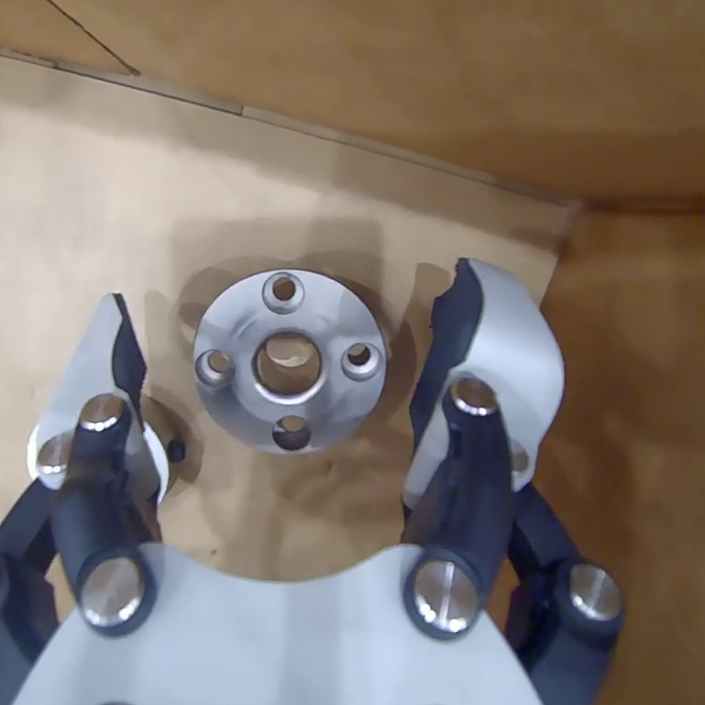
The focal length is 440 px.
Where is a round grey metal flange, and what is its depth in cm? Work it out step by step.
Location: (289, 354)
Edge pixels: (194, 361), (386, 361)
Apparent size = 386 - 194 = 192 px
True size ~ 5.4 cm
Depth = focal length * true size / apparent size = 440 * 5.4 / 192 = 12.4 cm
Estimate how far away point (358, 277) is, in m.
0.14
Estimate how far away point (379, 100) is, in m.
0.09
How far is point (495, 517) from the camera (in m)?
0.06
